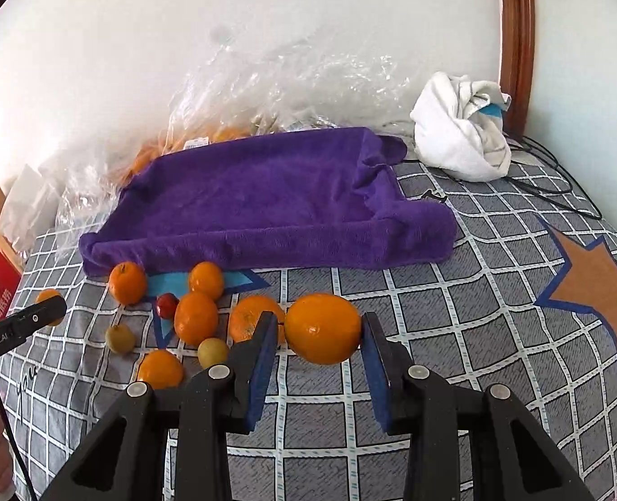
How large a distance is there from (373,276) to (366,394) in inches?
3.84

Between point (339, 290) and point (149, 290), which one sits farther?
point (149, 290)

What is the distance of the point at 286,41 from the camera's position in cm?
38.6

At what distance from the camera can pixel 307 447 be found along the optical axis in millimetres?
135

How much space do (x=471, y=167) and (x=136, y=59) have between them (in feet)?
1.984

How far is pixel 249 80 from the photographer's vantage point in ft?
1.333

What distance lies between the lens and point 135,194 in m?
0.330

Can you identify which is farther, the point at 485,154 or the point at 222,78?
the point at 222,78

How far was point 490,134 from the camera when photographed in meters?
0.291

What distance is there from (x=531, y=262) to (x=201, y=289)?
11.59 inches

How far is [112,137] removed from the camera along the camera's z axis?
0.472m

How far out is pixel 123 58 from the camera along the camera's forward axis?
36.0 centimetres

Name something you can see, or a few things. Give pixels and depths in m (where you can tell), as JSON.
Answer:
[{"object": "black cable", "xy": [552, 195]}, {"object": "orange fruit", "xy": [323, 329], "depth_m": 0.103}]

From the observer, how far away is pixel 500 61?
15.13 inches

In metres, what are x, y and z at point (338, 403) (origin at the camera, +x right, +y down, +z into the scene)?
(0.018, 0.096, 0.155)

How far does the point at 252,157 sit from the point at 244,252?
0.200 meters

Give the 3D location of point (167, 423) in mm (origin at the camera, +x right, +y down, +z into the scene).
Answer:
(-42, 51, 62)

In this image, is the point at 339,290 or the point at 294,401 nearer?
the point at 294,401
